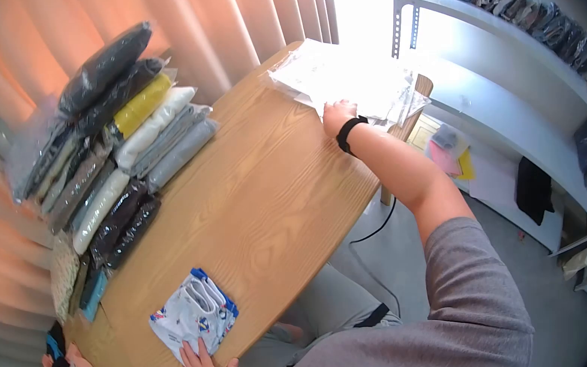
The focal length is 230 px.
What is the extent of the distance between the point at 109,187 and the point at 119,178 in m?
0.036

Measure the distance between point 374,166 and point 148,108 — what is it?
0.503 metres

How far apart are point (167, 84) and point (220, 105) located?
259 millimetres

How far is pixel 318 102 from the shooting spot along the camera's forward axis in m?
0.584

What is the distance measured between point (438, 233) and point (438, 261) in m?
0.033

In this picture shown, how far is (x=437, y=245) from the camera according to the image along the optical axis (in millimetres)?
214

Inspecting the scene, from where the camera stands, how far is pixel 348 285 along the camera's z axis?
56.1 centimetres

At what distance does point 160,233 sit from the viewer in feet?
1.669

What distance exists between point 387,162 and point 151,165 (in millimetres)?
546

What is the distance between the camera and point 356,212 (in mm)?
450

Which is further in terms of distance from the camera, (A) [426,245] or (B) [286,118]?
(B) [286,118]

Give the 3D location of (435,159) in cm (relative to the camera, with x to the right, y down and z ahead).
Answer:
(78.4, -12.8, 109.3)

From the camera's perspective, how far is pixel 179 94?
0.496m

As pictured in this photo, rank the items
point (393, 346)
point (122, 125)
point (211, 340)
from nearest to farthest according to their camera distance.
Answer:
point (393, 346) < point (211, 340) < point (122, 125)

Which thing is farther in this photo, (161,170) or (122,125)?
(161,170)

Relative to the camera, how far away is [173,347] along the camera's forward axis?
0.345m

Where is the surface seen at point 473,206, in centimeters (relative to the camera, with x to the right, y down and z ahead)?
(109.8, 14.0, 108.1)

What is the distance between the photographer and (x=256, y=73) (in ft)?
2.475

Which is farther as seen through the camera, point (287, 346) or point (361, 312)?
point (287, 346)

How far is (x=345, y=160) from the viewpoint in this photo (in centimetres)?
51.0

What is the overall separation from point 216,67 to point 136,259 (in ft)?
2.104

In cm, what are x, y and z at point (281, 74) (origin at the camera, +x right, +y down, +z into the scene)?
(-3.7, -34.4, 67.0)

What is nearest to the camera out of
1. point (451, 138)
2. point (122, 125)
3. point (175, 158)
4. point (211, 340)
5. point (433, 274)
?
point (433, 274)
